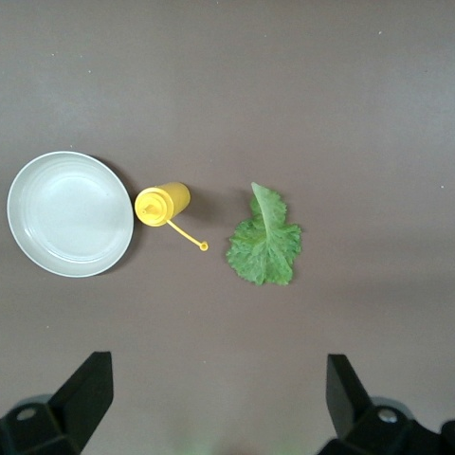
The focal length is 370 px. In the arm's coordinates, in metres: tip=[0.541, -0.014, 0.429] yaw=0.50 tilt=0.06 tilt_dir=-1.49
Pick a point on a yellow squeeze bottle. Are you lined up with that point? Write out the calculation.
Yellow squeeze bottle: pixel (162, 204)
Going straight down, the gripper lands at: (243, 220)
Gap right in the picture ~ -0.092 m
Gap up in the picture ~ 0.043 m
Picture right, in the arm's axes = (cos(yaw), sin(yaw)) = (cos(0.50), sin(0.50)) = (0.878, 0.479)
Picture up, in the arm's axes = (-sin(yaw), cos(yaw)) = (-0.479, 0.878)
Move = gap right * picture right + gap up * picture up = -0.092 * (0.878, 0.479) + 0.043 * (-0.479, 0.878) = (-0.101, -0.006) m
Goal = tip + move = (0.541, -0.014) + (-0.101, -0.006) = (0.440, -0.020) m
Distance to move = sqrt((-0.101)**2 + (-0.006)**2) = 0.101 m
Lined up (within 0.02 m)? 0.101 >= 0.02, so no
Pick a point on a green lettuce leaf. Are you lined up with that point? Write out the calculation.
Green lettuce leaf: pixel (265, 242)
Going straight down, the gripper lands at: (243, 220)
Gap right in the picture ~ 0.034 m
Gap up in the picture ~ -0.031 m
Picture right, in the arm's axes = (cos(yaw), sin(yaw)) = (cos(0.50), sin(0.50)) = (0.878, 0.479)
Picture up, in the arm's axes = (-sin(yaw), cos(yaw)) = (-0.479, 0.878)
Move = gap right * picture right + gap up * picture up = 0.034 * (0.878, 0.479) + (-0.031) * (-0.479, 0.878) = (0.045, -0.011) m
Goal = tip + move = (0.541, -0.014) + (0.045, -0.011) = (0.586, -0.025) m
Distance to move = sqrt(0.045**2 + (-0.011)**2) = 0.046 m
Lined up (within 0.02 m)? 0.046 >= 0.02, so no
